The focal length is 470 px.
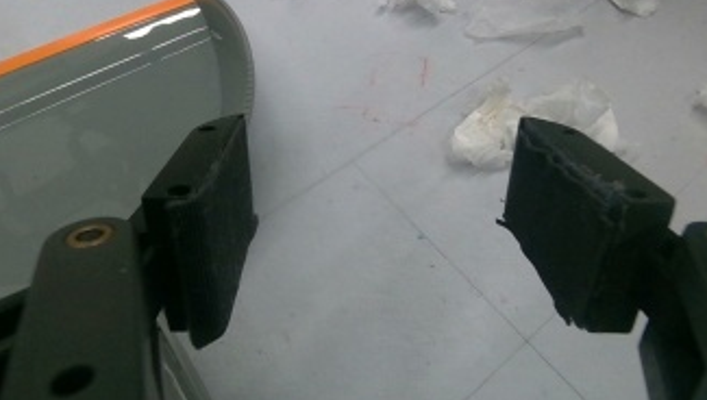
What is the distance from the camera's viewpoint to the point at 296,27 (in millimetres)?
234

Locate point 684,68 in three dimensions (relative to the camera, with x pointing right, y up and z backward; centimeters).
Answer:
(15.5, 6.2, -21.9)

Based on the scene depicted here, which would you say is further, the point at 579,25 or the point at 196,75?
the point at 579,25

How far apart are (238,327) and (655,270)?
123 millimetres

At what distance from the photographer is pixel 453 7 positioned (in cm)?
23.9

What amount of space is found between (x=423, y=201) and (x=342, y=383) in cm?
7.3

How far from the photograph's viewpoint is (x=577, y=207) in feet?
0.283

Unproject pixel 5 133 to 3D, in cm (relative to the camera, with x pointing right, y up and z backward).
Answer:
(-14.7, 2.8, -19.7)

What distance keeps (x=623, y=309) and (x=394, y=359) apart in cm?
8.3

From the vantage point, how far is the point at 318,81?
21.5 cm

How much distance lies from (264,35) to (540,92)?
133 millimetres

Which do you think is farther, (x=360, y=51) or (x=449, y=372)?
(x=360, y=51)

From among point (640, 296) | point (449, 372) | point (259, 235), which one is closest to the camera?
point (640, 296)

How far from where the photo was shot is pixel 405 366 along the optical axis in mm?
151

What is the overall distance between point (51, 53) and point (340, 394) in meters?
0.201

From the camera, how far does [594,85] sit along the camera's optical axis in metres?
0.211

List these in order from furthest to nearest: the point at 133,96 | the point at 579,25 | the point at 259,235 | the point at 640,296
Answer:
the point at 579,25, the point at 133,96, the point at 259,235, the point at 640,296

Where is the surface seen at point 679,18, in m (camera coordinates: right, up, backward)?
(0.166, 0.092, -0.237)

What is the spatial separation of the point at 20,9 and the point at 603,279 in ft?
0.948

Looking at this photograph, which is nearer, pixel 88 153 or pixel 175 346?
pixel 175 346

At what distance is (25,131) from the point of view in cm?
19.8

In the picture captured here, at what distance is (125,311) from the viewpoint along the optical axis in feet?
0.200

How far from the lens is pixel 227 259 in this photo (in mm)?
90
